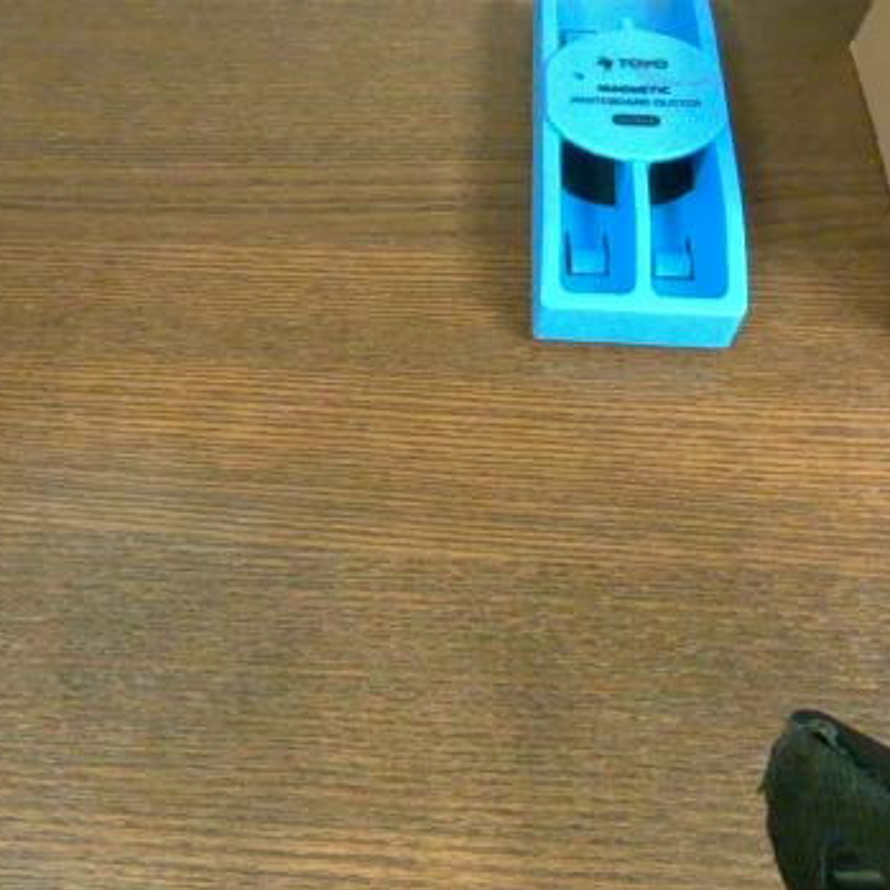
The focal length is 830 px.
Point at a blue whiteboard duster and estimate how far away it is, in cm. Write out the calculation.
Location: (638, 192)
Edges: (534, 173), (738, 173)
Span in pixels = 738 - 534 = 204 px
Physical span ~ 5.5 cm
Distance from the camera = focal length * physical span / span in pixels = 830 * 5.5 / 204 = 22.4 cm
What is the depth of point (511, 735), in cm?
18.1
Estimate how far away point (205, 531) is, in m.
0.207
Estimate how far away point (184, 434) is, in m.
0.221
